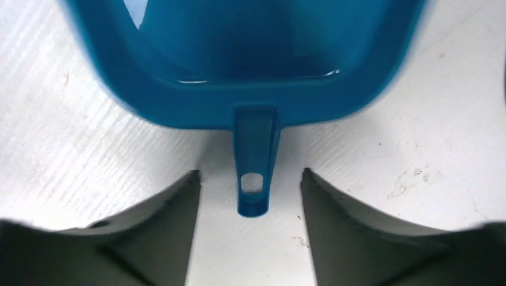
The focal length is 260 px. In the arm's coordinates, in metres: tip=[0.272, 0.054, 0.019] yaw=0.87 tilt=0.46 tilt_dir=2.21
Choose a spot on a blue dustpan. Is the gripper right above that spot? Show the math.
Blue dustpan: at (252, 68)
Going straight down, the gripper lands at: (248, 174)
Error right in the picture ≈ 0.002 m
Error up in the picture ≈ 0.059 m
Picture right, in the arm's axes = (cos(yaw), sin(yaw)) = (cos(0.87), sin(0.87)) = (0.645, 0.764)
Picture up, in the arm's axes = (-sin(yaw), cos(yaw)) = (-0.764, 0.645)
Move = error right × picture right + error up × picture up = 0.002 × (0.645, 0.764) + 0.059 × (-0.764, 0.645) = (-0.044, 0.040) m
Target = tip + move = (0.272, 0.054) + (-0.044, 0.040) = (0.228, 0.094) m
Distance to move = √((-0.044)² + 0.040²) = 0.059 m
Lined up (within 0.02 m)? 0.059 ≥ 0.02, so no
